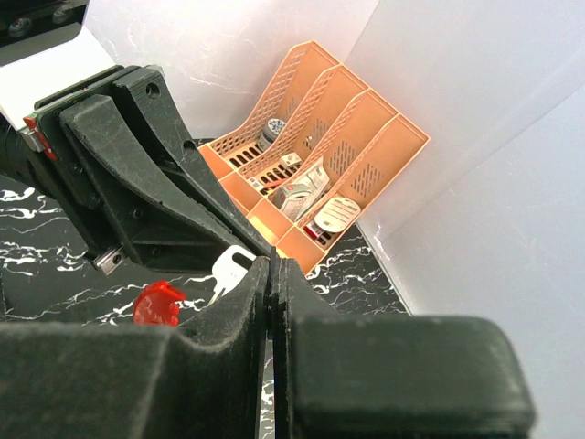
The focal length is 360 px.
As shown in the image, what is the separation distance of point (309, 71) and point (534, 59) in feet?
1.357

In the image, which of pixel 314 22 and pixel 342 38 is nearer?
pixel 314 22

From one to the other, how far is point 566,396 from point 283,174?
27.40 inches

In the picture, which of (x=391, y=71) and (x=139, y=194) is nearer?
(x=139, y=194)

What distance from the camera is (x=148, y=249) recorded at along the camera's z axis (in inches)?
8.13

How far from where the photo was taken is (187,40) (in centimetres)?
66.4

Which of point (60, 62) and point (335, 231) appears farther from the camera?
point (335, 231)

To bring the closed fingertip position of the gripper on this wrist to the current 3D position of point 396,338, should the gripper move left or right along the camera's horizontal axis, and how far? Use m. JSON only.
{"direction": "right", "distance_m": 0.018}

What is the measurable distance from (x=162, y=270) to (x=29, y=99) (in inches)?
4.20

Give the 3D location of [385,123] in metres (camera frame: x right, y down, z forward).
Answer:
(0.176, -0.189, 0.687)

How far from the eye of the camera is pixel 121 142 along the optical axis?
0.162m

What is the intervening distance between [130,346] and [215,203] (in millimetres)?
159

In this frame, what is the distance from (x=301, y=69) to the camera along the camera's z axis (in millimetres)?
787

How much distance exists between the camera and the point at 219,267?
18.7 cm

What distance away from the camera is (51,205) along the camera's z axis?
0.612 m

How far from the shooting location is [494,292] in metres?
0.679

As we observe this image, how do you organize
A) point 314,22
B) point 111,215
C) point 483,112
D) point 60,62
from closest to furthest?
1. point 60,62
2. point 111,215
3. point 483,112
4. point 314,22

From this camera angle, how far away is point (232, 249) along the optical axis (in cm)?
18.5

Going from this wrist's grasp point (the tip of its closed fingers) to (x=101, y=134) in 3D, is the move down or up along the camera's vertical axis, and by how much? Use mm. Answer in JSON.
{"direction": "up", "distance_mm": 55}

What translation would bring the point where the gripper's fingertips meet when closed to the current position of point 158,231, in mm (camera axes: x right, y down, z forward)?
(-67, -12, 50)

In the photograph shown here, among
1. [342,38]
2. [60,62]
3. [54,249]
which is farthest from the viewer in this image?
[342,38]

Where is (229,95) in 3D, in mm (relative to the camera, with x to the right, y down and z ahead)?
(-145, -291, 819)

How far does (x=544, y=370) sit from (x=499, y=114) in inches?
17.97

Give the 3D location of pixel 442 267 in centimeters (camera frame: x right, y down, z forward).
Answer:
(31.7, 9.4, 75.9)

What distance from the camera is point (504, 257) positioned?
65.7cm

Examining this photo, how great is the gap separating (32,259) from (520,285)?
820 millimetres

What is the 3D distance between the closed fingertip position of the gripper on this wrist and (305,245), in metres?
0.555
